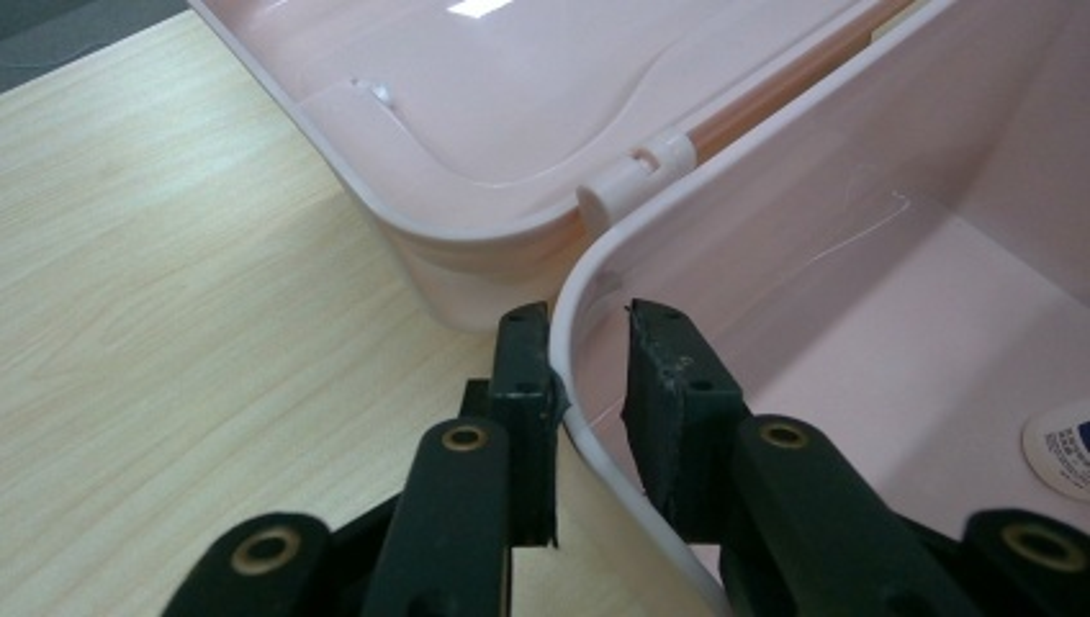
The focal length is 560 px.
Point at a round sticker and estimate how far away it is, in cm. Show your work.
Pixel: (1060, 446)
Edges: (1055, 410), (1055, 489)
Size in the image = 489 - 410 = 79 px
Actual size ≈ 2.8 cm
Depth = focal length * actual size / size in the image = 560 * 2.8 / 79 = 19.8 cm
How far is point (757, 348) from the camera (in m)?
0.210
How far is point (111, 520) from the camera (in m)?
0.190
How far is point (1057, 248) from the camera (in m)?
0.214
